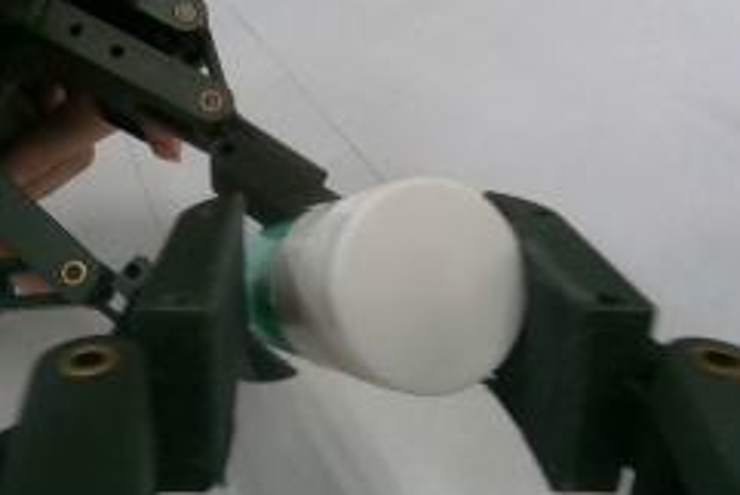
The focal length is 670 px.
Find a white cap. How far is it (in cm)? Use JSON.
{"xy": [397, 265], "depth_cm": 8.3}
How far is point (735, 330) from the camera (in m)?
0.19
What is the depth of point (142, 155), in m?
0.35
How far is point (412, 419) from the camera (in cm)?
20.0
